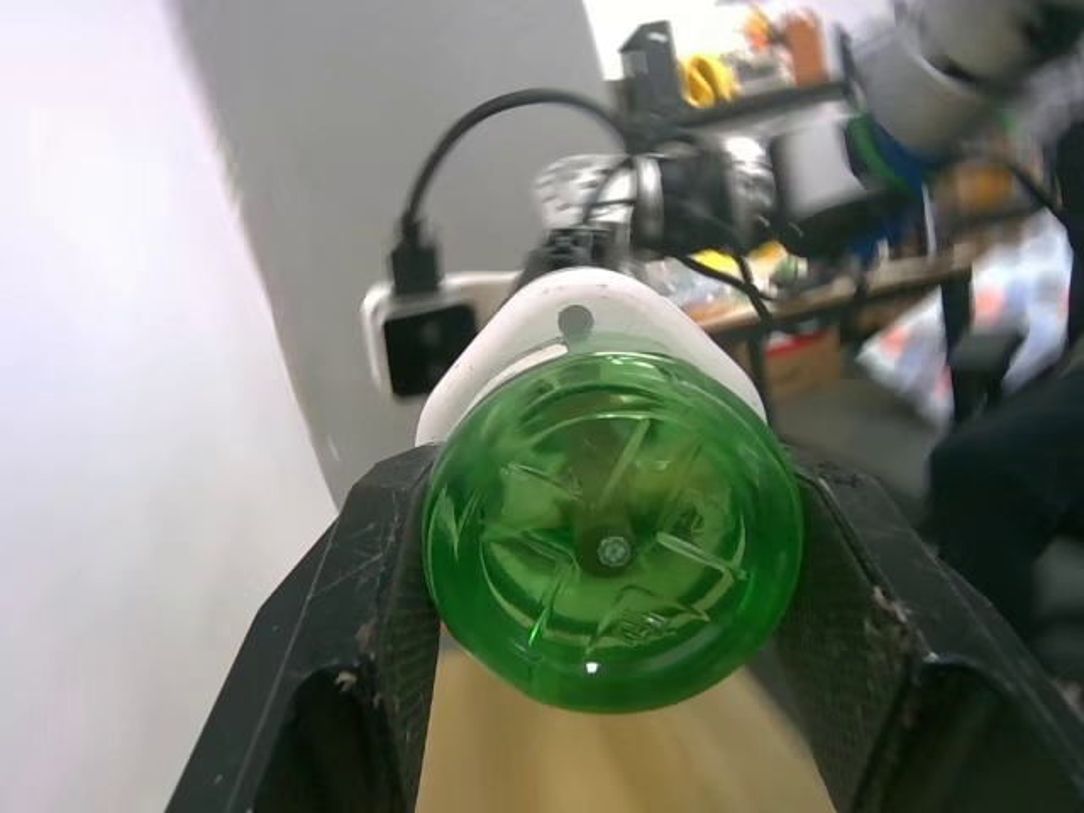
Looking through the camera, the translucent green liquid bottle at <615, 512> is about 3 inches away.
